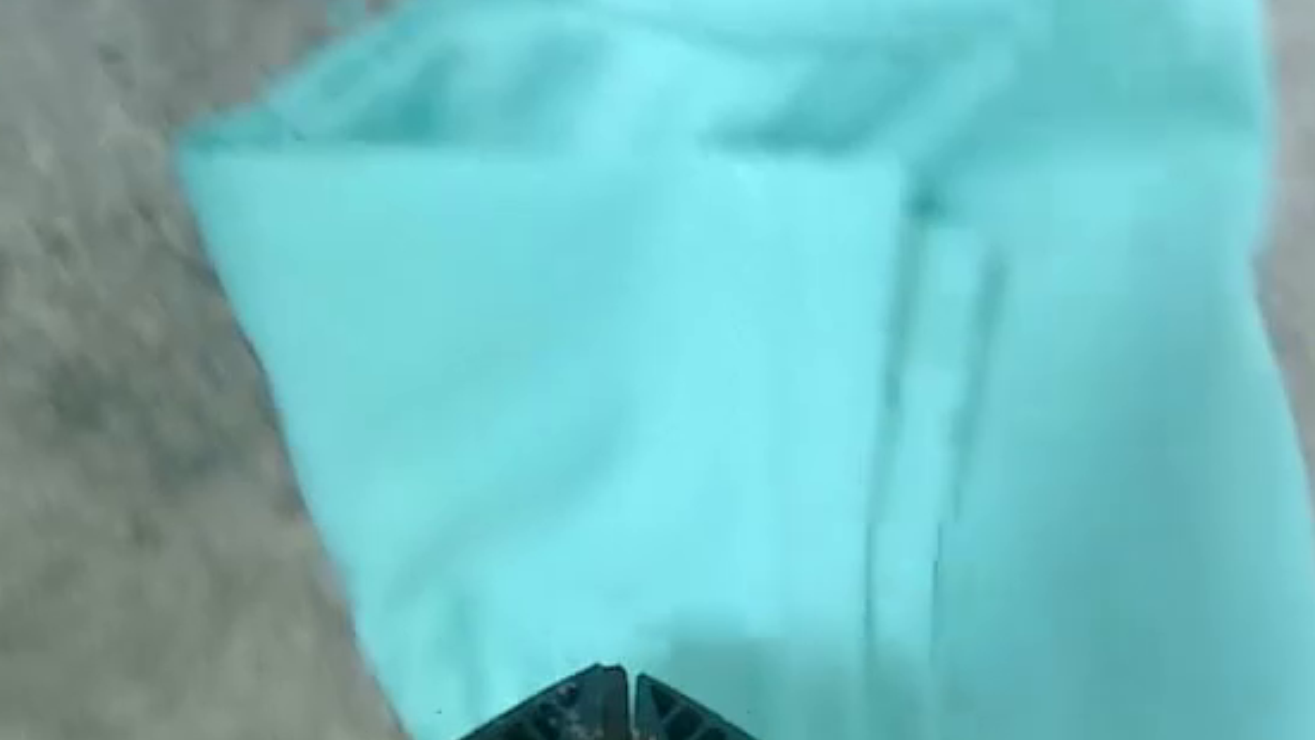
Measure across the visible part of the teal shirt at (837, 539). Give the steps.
Real size ~ 13.9 cm
Edge pixels: (349, 606), (1304, 476)
Size in pixels = sqrt((1304 - 349)**2 + (606 - 476)**2) = 964 px
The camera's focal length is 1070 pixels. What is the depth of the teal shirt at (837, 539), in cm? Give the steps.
Depth = focal length * real size / size in pixels = 1070 * 13.9 / 964 = 15.4 cm
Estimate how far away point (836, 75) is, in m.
0.138
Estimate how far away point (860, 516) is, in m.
0.148
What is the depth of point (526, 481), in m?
0.140
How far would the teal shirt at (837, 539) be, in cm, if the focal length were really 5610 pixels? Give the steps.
Depth = focal length * real size / size in pixels = 5610 * 13.9 / 964 = 80.9 cm
